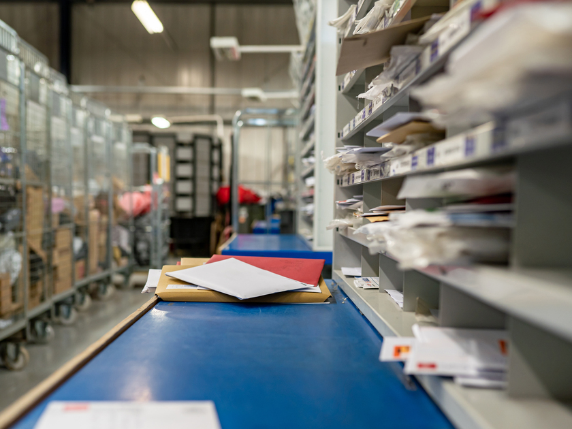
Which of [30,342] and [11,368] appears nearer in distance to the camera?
[11,368]

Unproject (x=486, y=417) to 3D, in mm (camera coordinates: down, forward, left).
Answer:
(245, 499, -242)

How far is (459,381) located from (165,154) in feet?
19.5

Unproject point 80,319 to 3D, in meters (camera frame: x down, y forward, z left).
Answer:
(1.00, 3.75, 1.97)

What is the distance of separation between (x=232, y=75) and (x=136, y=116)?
2.19 meters

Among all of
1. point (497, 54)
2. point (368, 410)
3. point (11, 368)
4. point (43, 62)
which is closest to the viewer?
point (497, 54)

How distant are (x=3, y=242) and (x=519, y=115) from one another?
3.00 metres

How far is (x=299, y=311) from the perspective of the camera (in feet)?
3.54

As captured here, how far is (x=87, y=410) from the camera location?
0.51m

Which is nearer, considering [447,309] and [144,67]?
[447,309]

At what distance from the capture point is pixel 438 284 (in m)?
0.95

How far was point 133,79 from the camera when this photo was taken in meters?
8.50

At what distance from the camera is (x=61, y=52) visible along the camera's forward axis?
796 centimetres

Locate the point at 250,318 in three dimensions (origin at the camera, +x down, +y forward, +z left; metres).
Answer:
(0.26, 1.00, 0.09)

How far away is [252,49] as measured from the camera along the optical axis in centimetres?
529

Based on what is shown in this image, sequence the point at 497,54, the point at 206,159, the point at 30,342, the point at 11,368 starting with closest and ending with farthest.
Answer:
the point at 497,54, the point at 11,368, the point at 30,342, the point at 206,159

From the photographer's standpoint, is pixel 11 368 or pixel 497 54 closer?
pixel 497 54

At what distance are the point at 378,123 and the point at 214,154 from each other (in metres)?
6.43

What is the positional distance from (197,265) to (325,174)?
3.72ft

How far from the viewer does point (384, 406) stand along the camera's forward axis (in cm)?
59

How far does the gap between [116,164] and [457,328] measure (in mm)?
4849

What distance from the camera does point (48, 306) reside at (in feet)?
10.4

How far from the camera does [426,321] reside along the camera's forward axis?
0.89m
